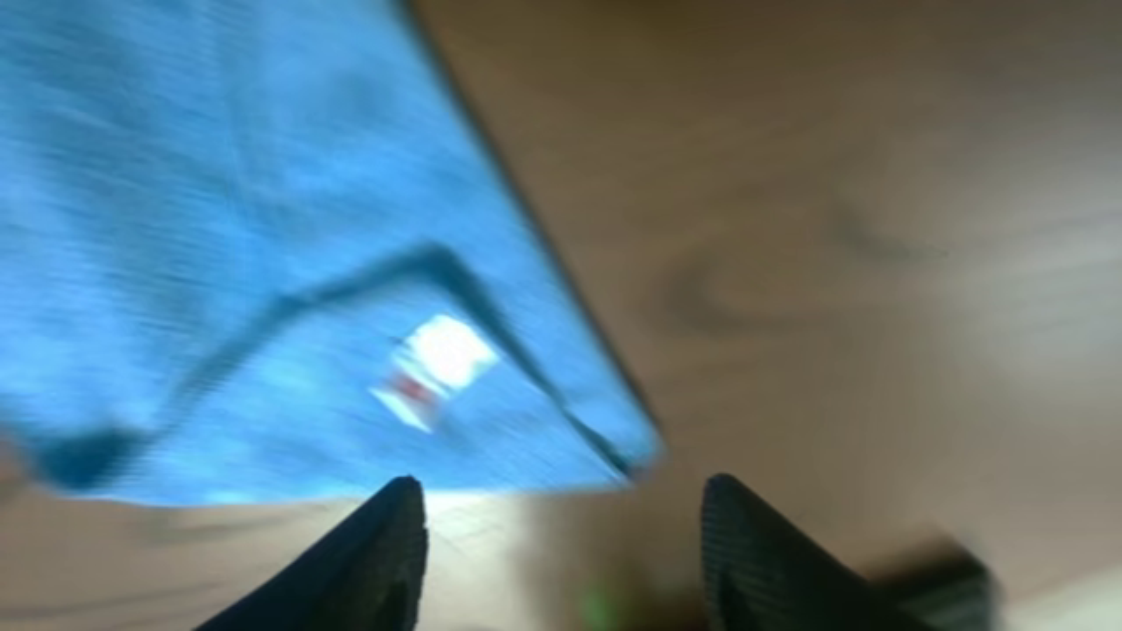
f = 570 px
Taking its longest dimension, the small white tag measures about five centimetres.
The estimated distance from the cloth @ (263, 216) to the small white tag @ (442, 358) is eight centimetres.
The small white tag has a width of three centimetres.
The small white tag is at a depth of twenty-three centimetres.
